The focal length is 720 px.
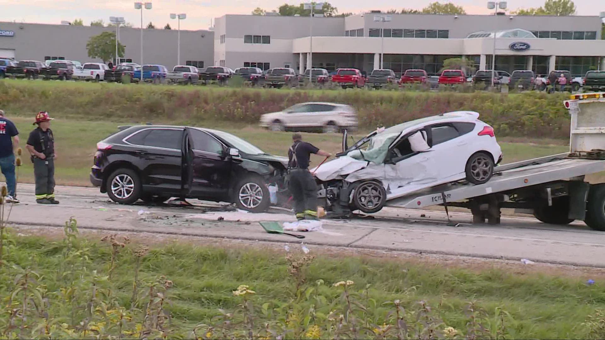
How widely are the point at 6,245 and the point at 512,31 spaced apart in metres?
69.2

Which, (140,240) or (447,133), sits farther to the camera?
(447,133)

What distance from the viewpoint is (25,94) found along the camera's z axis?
130 feet

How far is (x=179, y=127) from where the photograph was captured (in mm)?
13828

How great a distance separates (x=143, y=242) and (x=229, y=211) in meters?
3.73

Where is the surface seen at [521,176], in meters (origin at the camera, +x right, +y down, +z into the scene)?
(3.94, 0.12, 12.93)

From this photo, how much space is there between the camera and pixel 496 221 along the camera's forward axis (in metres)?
13.6

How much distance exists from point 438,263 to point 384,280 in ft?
3.52

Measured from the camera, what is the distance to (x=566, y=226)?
555 inches

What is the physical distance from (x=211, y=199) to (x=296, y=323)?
26.9 feet

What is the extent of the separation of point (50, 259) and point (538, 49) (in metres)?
68.8

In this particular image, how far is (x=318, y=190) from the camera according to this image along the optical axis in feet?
42.8

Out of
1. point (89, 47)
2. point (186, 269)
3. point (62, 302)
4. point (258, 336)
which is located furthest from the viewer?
point (89, 47)

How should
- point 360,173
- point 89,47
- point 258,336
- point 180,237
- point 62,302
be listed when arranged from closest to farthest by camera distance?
1. point 258,336
2. point 62,302
3. point 180,237
4. point 360,173
5. point 89,47

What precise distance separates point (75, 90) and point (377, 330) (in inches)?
1494

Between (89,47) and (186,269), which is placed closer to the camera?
(186,269)

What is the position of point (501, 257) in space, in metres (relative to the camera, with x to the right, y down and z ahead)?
(2.67, 1.17, 9.63)

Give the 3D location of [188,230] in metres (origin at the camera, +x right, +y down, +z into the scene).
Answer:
(-1.75, 0.93, 11.00)

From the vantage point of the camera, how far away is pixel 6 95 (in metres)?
39.1

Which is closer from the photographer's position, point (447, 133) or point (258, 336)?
point (258, 336)

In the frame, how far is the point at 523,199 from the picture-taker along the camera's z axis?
13.6 meters

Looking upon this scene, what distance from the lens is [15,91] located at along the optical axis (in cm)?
3934

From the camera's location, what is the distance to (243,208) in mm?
13242
